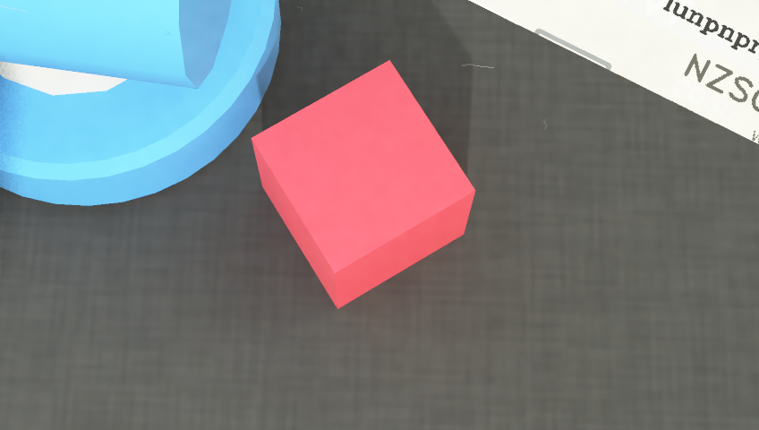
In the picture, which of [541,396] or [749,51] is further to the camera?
[749,51]

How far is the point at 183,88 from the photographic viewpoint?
0.42 metres

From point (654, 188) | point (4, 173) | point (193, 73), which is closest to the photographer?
point (193, 73)

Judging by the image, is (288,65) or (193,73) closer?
(193,73)

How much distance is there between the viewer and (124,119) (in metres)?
0.42

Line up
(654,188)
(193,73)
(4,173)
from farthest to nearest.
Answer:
(654,188) → (4,173) → (193,73)

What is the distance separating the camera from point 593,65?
18.23 inches

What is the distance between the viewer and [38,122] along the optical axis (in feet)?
1.37

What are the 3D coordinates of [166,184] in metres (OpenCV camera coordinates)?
(-0.069, -0.010, 0.442)

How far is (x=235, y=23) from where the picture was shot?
42.8cm

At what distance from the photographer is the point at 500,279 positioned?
44.2 centimetres

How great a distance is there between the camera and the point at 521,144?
0.46m

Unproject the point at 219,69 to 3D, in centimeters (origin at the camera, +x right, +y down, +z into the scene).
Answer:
(-5.0, -4.5, 42.3)

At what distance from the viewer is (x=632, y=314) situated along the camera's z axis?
0.44 meters

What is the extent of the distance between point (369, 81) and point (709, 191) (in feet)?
0.41

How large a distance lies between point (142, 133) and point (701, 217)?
183 millimetres

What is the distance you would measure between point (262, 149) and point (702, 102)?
0.16 meters

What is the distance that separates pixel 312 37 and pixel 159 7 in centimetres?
13.4

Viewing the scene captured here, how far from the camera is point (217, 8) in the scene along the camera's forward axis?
0.39 m

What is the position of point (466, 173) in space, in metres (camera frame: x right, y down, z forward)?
(0.029, -0.014, 0.452)

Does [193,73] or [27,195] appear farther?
[27,195]

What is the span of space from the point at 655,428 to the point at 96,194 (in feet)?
0.63

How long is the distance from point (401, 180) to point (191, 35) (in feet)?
0.26
